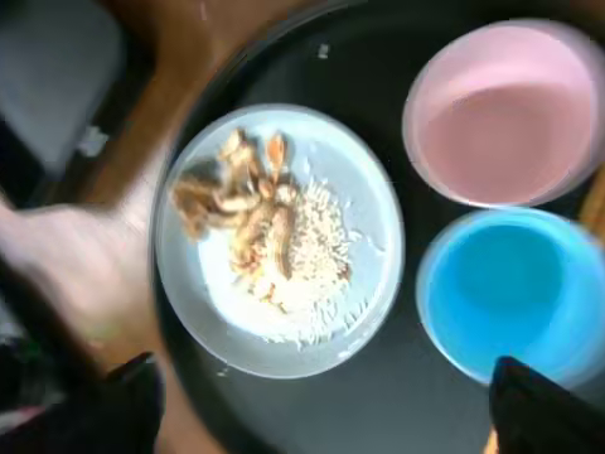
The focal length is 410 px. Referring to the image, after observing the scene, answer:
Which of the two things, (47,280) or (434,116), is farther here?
(47,280)

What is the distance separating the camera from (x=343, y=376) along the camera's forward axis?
28.6cm

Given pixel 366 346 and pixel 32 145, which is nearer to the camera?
pixel 366 346

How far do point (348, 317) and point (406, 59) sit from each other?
0.17m

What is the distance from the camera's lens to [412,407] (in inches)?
10.50

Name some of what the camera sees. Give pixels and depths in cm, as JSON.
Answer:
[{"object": "plate", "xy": [214, 315], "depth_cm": 32.4}, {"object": "pink cup", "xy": [511, 114], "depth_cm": 20.0}, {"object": "blue cup", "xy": [518, 309], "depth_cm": 23.0}]

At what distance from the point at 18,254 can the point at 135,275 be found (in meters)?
0.15

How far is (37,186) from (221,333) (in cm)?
23.4

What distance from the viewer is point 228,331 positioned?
31.9 cm

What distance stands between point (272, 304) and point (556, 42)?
231 mm

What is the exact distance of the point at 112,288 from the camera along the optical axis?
37.5 centimetres

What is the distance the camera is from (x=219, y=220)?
12.39 inches

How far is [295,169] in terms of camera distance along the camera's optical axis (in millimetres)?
294

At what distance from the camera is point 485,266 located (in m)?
0.24

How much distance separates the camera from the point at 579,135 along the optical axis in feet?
0.57

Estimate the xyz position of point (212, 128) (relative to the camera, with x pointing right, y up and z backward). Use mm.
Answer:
(-67, 74, -309)

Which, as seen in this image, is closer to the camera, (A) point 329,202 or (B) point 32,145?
(A) point 329,202

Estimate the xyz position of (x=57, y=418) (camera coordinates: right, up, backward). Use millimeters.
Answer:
(-38, -30, -66)
